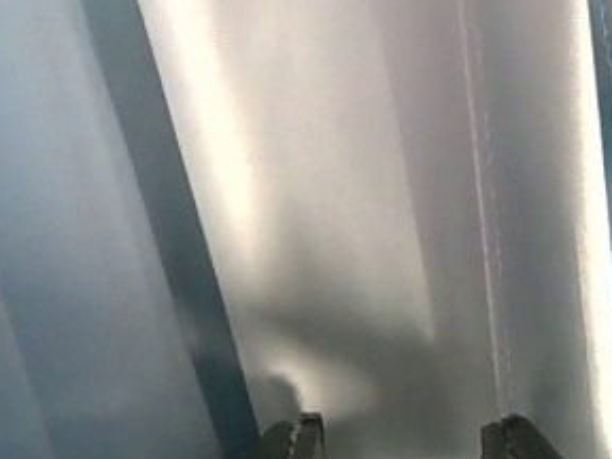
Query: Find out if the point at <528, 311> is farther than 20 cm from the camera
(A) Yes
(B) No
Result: (B)
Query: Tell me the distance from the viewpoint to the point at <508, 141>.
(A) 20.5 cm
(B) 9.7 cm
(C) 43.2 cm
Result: (B)
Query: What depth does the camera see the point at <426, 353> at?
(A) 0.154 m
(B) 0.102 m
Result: (B)
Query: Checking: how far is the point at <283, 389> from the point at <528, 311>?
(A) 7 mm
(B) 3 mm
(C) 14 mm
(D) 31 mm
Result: (D)
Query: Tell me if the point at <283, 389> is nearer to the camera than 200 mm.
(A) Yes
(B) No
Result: (A)
